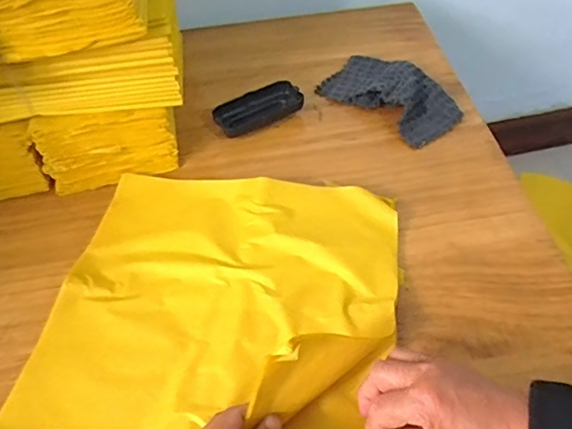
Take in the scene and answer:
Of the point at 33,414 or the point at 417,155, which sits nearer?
the point at 33,414

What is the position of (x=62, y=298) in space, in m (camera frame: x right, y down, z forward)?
(-0.212, 0.080, 0.489)

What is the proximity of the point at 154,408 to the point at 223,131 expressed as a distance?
0.338 m

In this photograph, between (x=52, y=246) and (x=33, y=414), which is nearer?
(x=33, y=414)

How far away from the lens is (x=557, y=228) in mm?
818

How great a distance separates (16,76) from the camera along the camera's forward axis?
0.511 m

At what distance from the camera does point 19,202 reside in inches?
23.28

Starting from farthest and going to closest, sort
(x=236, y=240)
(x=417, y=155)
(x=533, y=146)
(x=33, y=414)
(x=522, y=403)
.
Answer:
(x=533, y=146), (x=417, y=155), (x=236, y=240), (x=33, y=414), (x=522, y=403)

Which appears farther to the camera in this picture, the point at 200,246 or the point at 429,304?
the point at 200,246

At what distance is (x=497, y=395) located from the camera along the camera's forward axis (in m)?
0.336

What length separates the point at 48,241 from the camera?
0.553 metres

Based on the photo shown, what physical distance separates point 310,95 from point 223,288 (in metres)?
0.307

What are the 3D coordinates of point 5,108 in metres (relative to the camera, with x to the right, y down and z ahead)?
(-0.283, -0.107, 0.526)

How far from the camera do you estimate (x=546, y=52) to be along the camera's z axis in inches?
41.06

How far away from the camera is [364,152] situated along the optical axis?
0.598m

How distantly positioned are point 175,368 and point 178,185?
0.212m

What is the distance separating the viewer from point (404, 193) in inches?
21.81

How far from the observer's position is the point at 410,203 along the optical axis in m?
0.542

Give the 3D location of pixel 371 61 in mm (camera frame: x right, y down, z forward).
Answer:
(116, -206, 688)

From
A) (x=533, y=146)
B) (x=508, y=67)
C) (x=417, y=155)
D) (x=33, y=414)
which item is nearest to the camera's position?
(x=33, y=414)

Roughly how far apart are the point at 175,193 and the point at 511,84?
850 millimetres

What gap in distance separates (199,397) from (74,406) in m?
0.105

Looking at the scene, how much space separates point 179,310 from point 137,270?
2.64 inches
